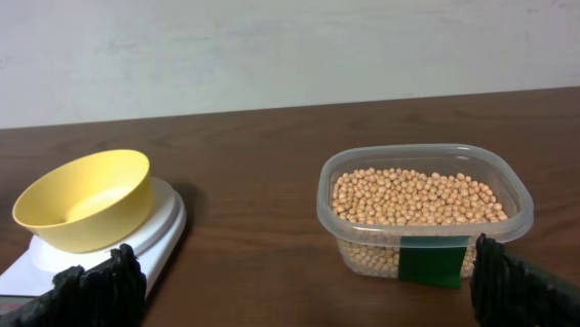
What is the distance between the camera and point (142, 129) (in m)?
0.644

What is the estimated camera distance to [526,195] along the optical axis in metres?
0.239

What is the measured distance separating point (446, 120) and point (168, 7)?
484 mm

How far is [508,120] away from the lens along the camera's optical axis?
47.0 cm

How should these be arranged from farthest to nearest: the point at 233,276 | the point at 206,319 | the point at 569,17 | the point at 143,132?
the point at 143,132, the point at 569,17, the point at 233,276, the point at 206,319

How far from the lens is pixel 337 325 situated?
0.838ft

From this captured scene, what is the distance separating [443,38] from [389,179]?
0.345 meters

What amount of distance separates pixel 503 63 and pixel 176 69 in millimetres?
567

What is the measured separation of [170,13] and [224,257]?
43.5 centimetres

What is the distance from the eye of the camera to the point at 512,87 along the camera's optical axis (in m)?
0.553

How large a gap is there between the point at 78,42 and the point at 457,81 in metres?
0.679

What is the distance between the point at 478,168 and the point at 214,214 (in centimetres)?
28.3

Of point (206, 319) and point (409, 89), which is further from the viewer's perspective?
point (409, 89)

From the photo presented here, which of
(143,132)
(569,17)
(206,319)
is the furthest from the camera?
(143,132)

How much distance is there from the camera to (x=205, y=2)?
0.544m

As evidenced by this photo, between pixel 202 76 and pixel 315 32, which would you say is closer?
pixel 315 32

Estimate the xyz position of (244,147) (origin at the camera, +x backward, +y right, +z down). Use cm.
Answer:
(-52.1, -7.0, -2.5)

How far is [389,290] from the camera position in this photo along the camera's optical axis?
274 mm

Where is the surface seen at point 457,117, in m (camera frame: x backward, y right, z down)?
(-0.502, 0.257, -0.070)

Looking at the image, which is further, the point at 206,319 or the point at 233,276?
the point at 233,276

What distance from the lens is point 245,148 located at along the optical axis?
0.517 m

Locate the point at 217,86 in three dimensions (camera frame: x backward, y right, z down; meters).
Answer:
(-0.621, -0.135, -0.142)

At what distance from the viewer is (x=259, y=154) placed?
1.627 ft
